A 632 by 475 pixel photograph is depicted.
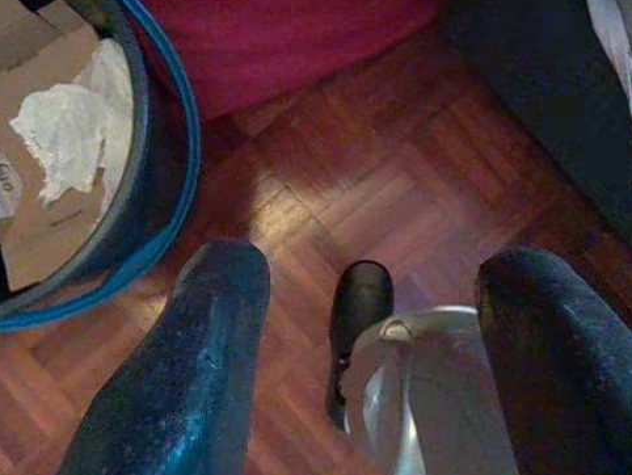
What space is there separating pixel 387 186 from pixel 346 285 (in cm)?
12.8

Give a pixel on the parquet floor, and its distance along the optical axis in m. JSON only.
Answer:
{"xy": [346, 150], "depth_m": 0.631}

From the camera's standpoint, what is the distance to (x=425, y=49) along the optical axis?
627 millimetres

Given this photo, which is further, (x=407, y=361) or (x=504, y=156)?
(x=504, y=156)

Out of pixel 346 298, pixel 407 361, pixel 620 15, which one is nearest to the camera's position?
pixel 407 361

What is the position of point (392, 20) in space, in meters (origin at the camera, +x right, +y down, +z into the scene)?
(0.082, -0.234, 0.563)

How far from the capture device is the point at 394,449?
284 millimetres

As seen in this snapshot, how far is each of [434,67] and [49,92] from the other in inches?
16.45

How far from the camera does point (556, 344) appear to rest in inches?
2.79

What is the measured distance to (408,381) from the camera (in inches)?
10.71

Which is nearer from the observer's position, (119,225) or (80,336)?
(119,225)

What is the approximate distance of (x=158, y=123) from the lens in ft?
1.21

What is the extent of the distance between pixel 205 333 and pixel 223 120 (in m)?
0.59

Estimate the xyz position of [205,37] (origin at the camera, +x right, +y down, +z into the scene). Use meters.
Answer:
(-0.093, -0.167, 0.441)

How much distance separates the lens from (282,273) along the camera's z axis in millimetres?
629

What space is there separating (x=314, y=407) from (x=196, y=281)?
578 mm

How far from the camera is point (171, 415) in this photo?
5.8cm

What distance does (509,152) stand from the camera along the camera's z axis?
62.5 centimetres
